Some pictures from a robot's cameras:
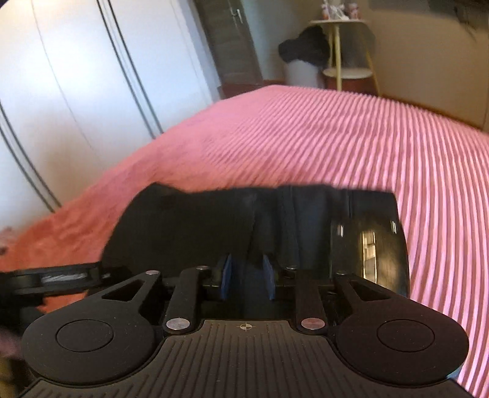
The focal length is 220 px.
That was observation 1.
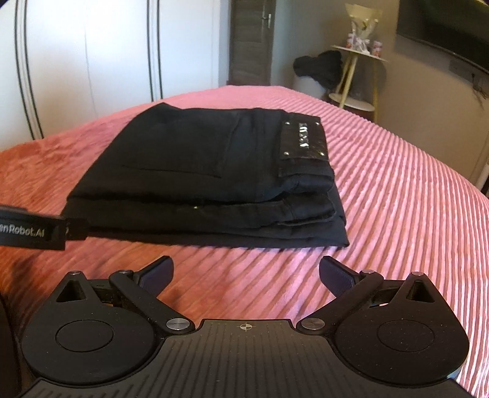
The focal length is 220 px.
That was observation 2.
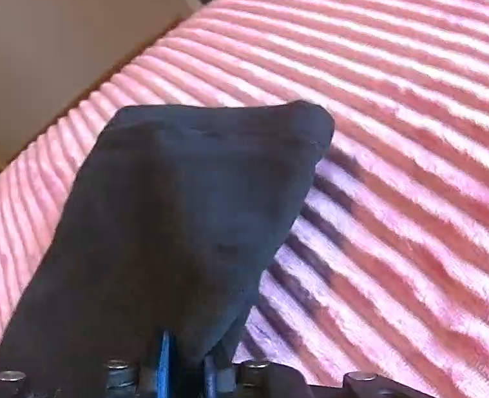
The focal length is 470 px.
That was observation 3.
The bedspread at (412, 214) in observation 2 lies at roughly 27.2 cm from the camera.
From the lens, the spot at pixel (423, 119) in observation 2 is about 130.3 cm away.
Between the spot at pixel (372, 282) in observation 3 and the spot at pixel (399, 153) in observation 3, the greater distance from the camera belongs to the spot at pixel (399, 153) in observation 3.
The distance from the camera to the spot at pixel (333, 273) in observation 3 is 17.5 cm.
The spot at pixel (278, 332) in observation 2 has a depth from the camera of 5.3 cm.
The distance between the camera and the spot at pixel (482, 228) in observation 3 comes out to 15.3 cm.
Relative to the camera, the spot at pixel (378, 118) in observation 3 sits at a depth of 21.0 cm.
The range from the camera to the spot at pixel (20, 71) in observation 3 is 166.1 cm.
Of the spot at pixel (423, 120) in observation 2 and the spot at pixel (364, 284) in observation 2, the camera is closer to the spot at pixel (364, 284) in observation 2.
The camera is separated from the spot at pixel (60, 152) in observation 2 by 35.3 cm.
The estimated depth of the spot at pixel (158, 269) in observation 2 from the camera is 10.7 cm.
